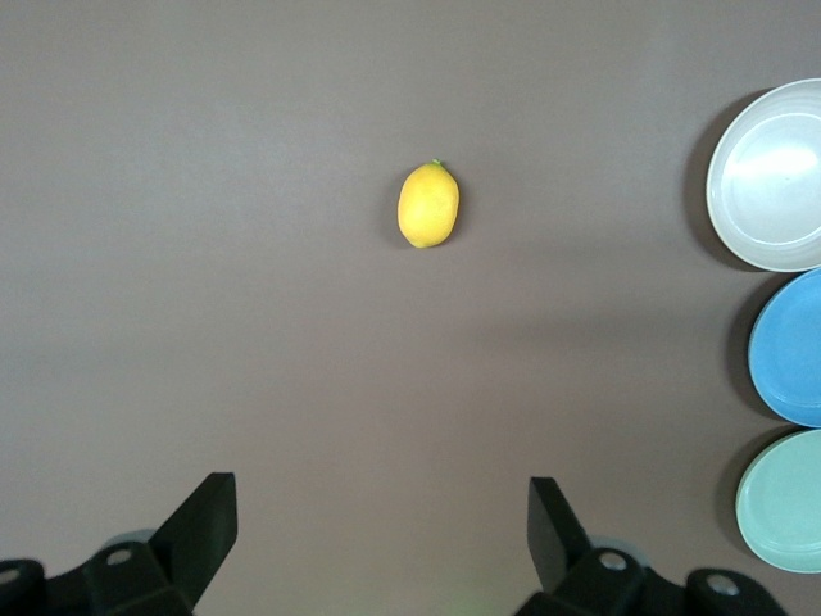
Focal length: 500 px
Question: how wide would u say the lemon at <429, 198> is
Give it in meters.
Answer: Roughly 0.061 meters

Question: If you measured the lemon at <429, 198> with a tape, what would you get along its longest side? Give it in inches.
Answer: Roughly 3.4 inches

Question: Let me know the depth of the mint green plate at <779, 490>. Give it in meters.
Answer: Roughly 0.606 meters

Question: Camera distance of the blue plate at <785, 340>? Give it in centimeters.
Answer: Roughly 57.2 centimeters

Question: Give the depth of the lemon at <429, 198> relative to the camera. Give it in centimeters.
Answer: Roughly 50.0 centimeters

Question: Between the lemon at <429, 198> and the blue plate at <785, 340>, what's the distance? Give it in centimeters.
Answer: Roughly 44.8 centimeters

